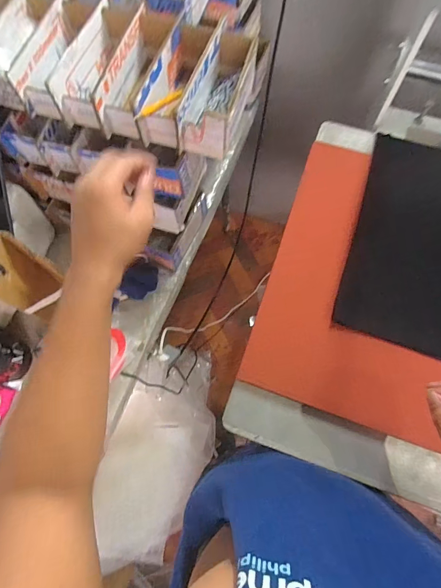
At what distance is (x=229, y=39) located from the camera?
518mm

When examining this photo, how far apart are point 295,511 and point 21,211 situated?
0.633 meters

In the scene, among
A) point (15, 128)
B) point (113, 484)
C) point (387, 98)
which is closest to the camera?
point (15, 128)

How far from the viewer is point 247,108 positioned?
2.772 feet

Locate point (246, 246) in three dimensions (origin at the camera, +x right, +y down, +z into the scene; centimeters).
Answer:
(12.5, -22.6, 162.3)

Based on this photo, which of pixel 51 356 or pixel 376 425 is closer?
pixel 51 356

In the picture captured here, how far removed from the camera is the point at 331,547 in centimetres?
29.0

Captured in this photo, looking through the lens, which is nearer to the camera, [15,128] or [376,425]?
[376,425]

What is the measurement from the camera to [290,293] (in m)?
0.538

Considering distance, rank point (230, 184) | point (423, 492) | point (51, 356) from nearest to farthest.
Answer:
1. point (51, 356)
2. point (423, 492)
3. point (230, 184)

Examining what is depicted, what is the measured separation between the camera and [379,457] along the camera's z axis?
0.482 m

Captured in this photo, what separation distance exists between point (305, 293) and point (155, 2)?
0.494m

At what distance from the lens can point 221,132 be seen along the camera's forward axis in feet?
1.465

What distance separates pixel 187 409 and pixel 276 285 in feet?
1.835

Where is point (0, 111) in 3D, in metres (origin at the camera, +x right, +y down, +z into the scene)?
(-0.347, -0.289, 0.540)

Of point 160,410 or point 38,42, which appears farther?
point 160,410

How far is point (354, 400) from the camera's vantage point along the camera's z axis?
508 mm

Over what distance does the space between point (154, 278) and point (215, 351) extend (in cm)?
80.8

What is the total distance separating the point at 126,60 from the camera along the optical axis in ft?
1.603

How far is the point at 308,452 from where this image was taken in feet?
1.594

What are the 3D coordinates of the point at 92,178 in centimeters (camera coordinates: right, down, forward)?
(-11.8, -10.6, 31.4)

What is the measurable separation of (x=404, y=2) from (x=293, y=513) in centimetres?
90.5

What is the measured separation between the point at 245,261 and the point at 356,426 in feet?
3.903
